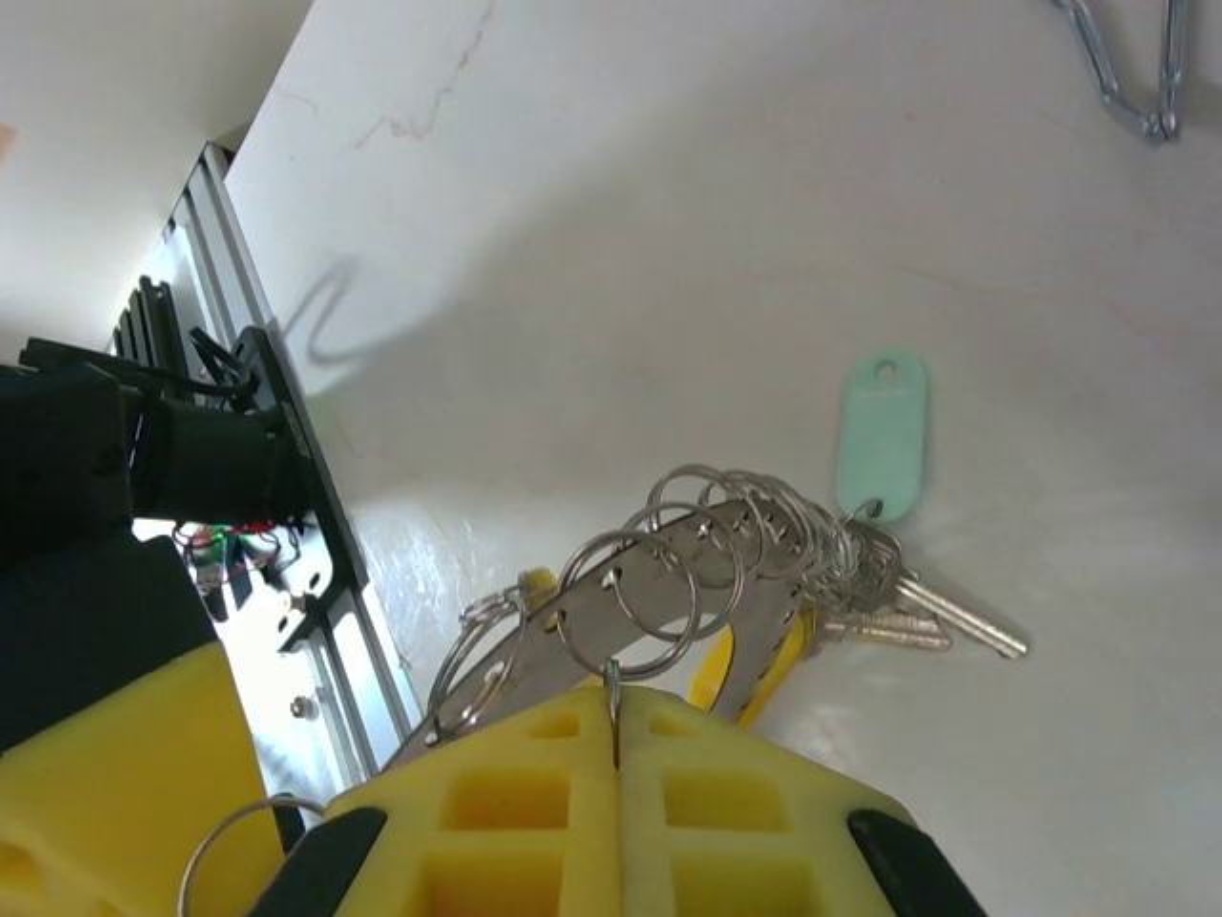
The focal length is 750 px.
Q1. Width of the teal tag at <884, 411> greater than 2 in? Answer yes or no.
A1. no

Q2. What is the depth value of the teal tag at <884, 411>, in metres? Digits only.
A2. 0.205

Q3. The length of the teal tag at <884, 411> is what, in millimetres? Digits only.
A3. 46

